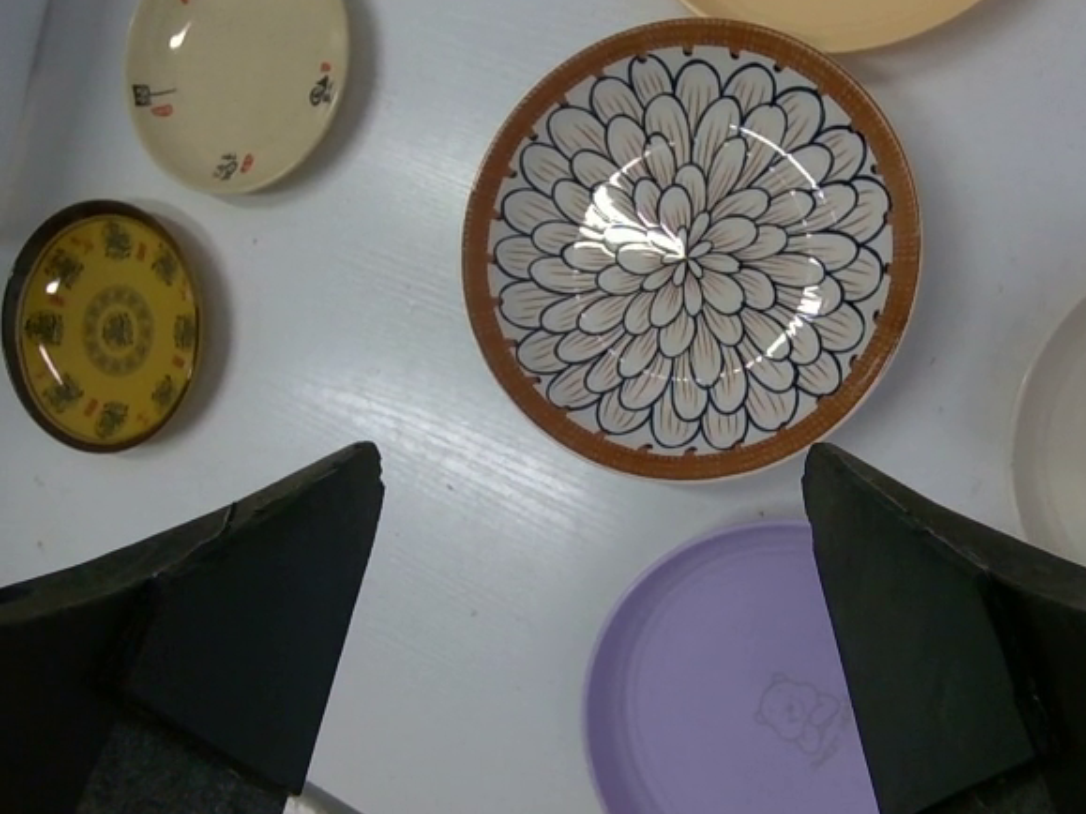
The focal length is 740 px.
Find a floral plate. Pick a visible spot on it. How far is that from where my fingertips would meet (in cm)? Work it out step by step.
Where the fingertips would meet: at (588, 457), depth ≈ 14.9 cm
Floral plate: at (689, 248), depth ≈ 35.1 cm
Forward = object depth − fingertip depth = 35.1 − 14.9 = 20.2 cm
Right of the fingertips ≈ 4.0 cm
Down from the fingertips ≈ -7.4 cm
Total distance = √(forward² + right² + down²) = √(20.2² + 4.0² + (-7.4)²) = 21.9 cm
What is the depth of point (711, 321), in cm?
34.9
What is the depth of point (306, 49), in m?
0.408
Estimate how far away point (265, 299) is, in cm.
42.2
